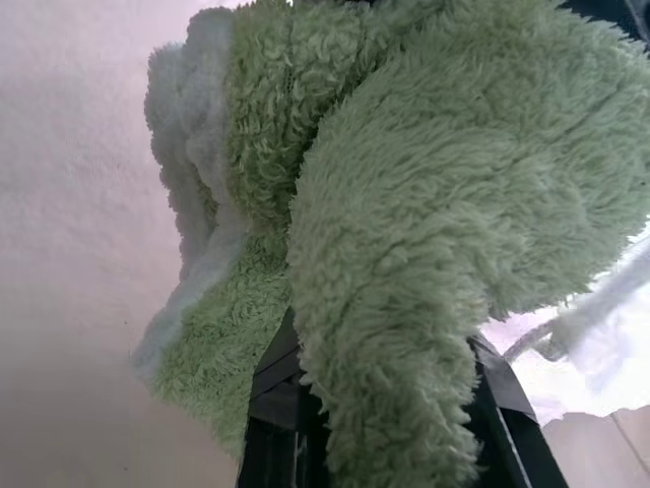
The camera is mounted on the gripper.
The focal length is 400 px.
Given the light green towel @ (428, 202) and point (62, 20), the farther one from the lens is point (62, 20).
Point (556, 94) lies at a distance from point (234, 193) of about 6.1 cm.
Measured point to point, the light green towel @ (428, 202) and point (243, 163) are 4.0 cm apart.
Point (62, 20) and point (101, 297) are 15.3 cm apart.
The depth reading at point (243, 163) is 7.9 cm.
